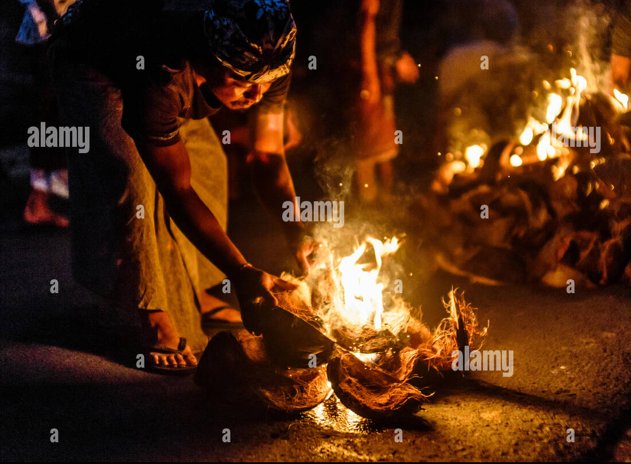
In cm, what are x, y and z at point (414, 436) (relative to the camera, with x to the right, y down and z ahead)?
(45, 94, 278)

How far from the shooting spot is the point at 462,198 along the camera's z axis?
16.6ft

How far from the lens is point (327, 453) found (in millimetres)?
2661

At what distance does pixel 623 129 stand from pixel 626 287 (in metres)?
1.46

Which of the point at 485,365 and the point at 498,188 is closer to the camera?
the point at 485,365

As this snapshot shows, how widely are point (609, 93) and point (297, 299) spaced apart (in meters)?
4.63

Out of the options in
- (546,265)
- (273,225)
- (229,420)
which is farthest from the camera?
(273,225)

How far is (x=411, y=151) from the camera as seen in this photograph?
7.85 metres

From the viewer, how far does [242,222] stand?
6354mm

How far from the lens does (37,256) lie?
539cm

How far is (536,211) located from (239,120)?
138 inches

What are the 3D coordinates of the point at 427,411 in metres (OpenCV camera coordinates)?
(0.55, 0.89, 2.99)

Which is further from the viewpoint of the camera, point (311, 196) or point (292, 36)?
point (311, 196)

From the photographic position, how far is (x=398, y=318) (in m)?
3.25

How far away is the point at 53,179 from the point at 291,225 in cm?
368

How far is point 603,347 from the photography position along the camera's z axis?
3567mm

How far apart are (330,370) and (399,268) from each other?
111 cm

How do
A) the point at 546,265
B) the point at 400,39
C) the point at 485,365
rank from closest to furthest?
the point at 485,365 → the point at 546,265 → the point at 400,39

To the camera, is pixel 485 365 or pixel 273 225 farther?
pixel 273 225

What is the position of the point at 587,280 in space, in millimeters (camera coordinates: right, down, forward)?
(2025, 359, 4519)

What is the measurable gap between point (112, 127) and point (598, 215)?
3.61 meters

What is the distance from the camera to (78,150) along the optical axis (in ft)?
11.4

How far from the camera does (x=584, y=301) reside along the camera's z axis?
427 centimetres
